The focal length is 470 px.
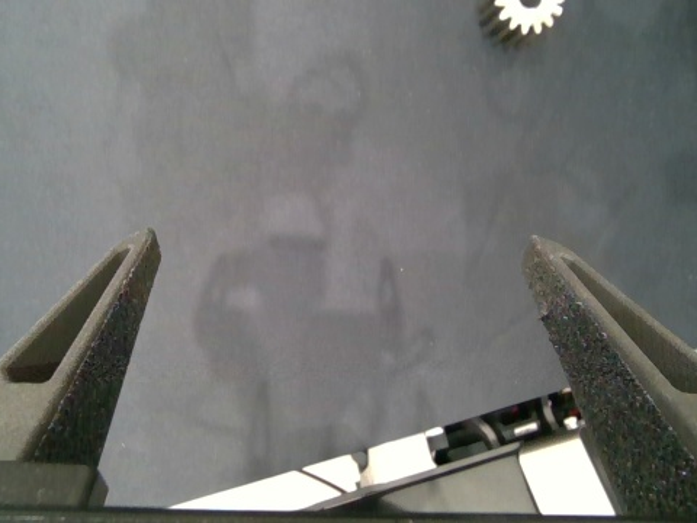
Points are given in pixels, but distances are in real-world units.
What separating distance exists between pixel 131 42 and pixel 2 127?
95mm

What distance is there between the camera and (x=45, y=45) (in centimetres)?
26.7

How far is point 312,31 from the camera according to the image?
29.4cm

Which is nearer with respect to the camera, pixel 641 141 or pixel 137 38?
pixel 137 38

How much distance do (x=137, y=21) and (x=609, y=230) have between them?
1.102ft

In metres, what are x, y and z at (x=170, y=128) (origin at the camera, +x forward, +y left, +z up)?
(0.284, 0.111, 0.083)

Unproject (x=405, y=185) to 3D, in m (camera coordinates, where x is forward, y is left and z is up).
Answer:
(0.312, -0.036, 0.050)

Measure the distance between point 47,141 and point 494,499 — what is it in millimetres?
401

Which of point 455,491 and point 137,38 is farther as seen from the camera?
point 455,491

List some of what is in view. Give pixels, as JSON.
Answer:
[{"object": "smaller gear", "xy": [527, 15]}]

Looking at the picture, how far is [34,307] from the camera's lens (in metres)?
0.28

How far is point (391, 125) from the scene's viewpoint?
307 millimetres

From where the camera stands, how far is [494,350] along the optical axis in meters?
0.33

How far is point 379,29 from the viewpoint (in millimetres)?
300

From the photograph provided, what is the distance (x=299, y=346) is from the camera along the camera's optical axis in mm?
309

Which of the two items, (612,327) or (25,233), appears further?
(25,233)

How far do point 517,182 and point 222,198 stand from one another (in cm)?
19.4

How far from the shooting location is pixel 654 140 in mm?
337
